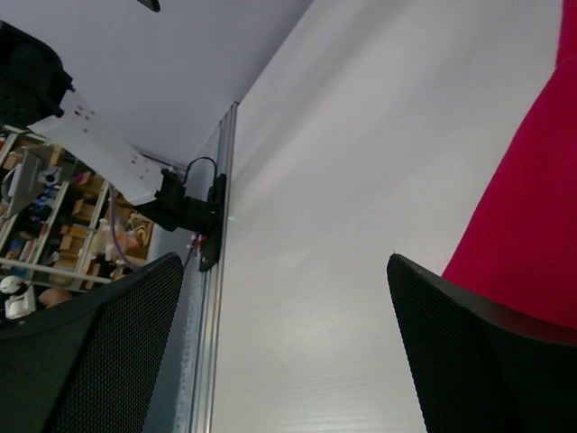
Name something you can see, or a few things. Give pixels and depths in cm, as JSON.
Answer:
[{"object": "cluttered shelves", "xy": [36, 225], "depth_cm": 362.6}]

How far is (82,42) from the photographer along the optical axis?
71.3cm

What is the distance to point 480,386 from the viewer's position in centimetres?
7.8

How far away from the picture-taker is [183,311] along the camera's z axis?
70.0cm

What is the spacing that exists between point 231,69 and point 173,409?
0.677 m

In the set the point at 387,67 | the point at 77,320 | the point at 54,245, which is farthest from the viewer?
the point at 54,245

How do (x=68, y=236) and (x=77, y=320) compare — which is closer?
(x=77, y=320)

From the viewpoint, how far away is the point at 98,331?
0.084 m

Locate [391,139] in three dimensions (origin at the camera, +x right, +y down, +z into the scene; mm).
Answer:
(98, -74, 341)

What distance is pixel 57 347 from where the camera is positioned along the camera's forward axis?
69 millimetres

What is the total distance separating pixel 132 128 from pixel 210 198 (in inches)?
14.19

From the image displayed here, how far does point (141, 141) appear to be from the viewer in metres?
0.939

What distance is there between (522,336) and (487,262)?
131 mm

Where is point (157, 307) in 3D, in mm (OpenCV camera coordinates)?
(-45, 31, 120)

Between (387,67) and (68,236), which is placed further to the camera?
(68,236)

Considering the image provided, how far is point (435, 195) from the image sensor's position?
277 millimetres

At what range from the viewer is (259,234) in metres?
0.524

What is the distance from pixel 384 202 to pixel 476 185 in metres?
0.087
